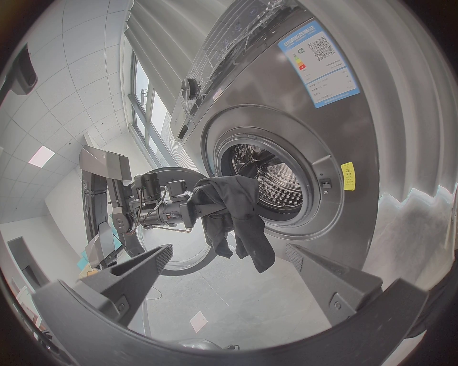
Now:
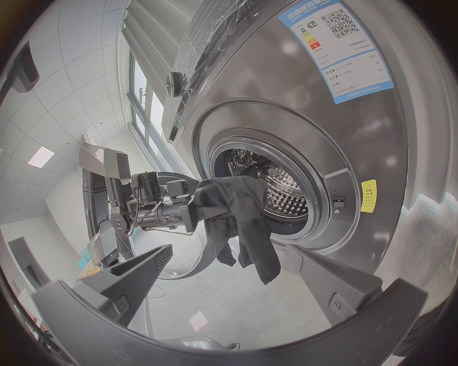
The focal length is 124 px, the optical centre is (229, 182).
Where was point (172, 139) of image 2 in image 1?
[180, 137]
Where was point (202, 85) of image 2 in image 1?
[215, 92]
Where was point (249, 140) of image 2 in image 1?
[252, 136]
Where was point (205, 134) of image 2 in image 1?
[214, 132]
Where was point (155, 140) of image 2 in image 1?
[156, 140]
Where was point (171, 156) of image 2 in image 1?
[171, 156]
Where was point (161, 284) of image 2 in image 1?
[163, 281]
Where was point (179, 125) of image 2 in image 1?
[190, 125]
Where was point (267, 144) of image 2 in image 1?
[267, 139]
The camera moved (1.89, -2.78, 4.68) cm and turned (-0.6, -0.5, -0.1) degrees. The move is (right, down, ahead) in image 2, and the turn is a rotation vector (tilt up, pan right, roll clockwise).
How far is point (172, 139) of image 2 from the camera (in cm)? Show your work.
In image 1: (180, 137)
Lens distortion: too large to triangulate
Estimated depth ≈ 41.9 cm
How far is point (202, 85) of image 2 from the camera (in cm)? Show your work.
In image 1: (215, 92)
Lens distortion: too large to triangulate
Estimated depth ≈ 17.9 cm
